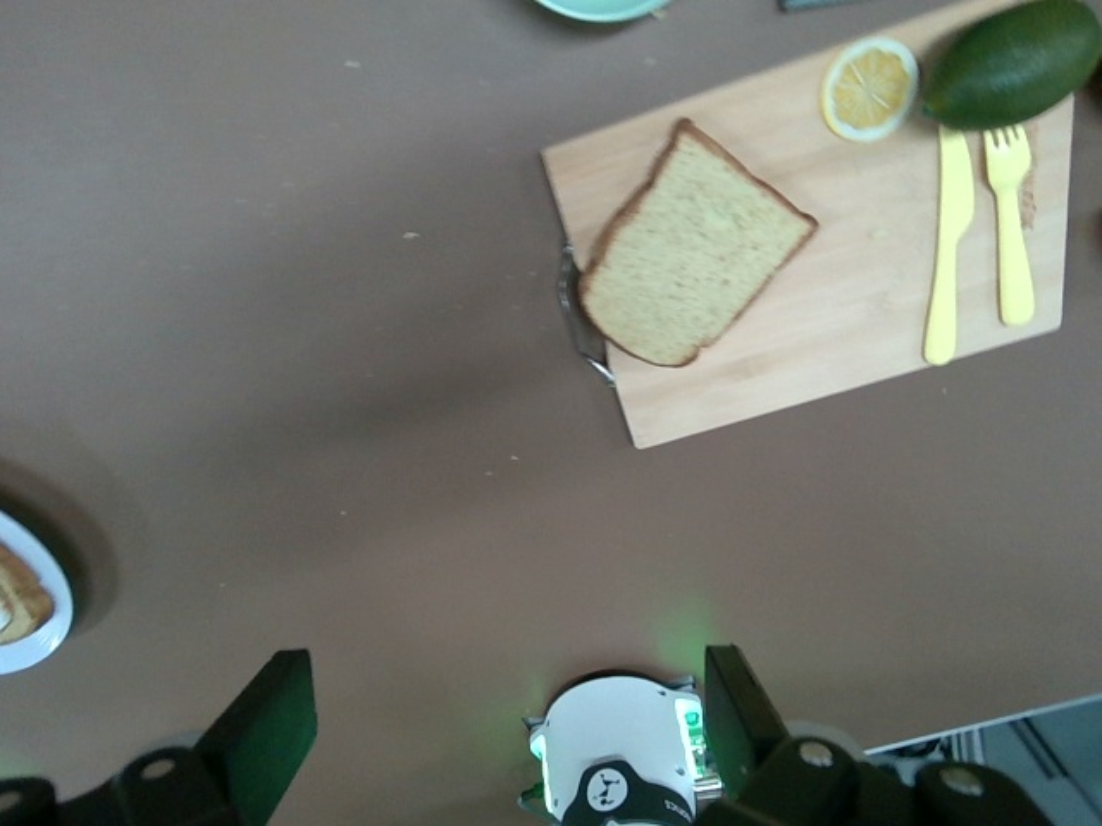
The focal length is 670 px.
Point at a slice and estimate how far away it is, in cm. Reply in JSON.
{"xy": [701, 236], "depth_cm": 43.7}
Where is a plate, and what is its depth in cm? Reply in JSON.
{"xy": [31, 649], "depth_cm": 59.7}
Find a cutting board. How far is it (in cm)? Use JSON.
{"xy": [835, 326], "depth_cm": 48.9}
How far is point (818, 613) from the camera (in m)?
0.644
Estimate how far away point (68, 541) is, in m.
0.579
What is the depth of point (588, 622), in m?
0.642
